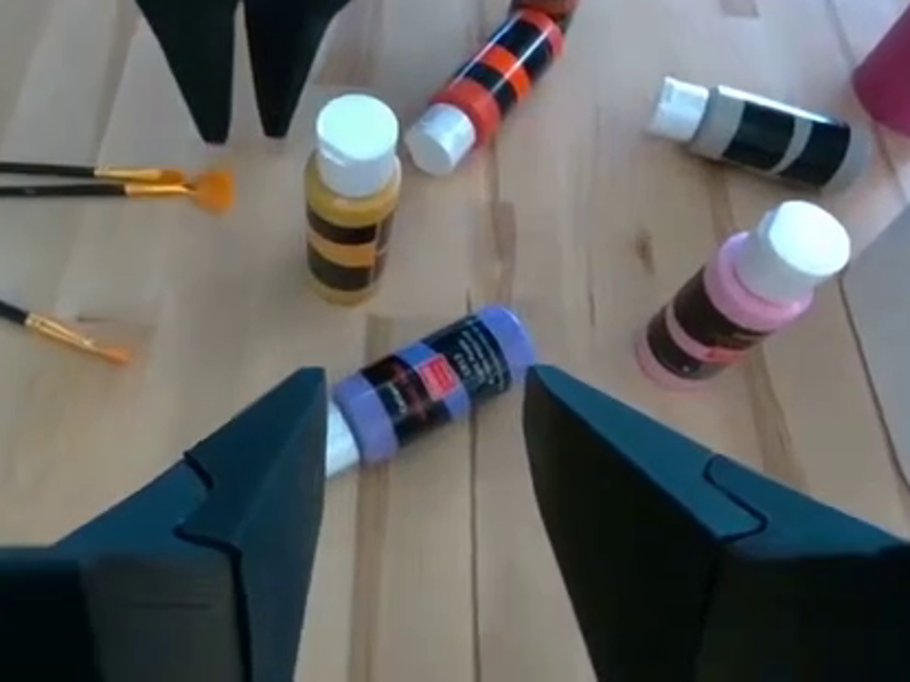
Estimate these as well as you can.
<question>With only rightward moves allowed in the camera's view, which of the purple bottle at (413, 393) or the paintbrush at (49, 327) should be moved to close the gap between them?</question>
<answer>the paintbrush</answer>
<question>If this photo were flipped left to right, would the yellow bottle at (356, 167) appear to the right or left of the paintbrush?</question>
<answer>left</answer>
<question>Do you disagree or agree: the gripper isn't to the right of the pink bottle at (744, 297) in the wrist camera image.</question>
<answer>agree</answer>
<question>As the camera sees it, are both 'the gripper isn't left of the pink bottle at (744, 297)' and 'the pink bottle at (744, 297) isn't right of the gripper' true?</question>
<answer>no</answer>
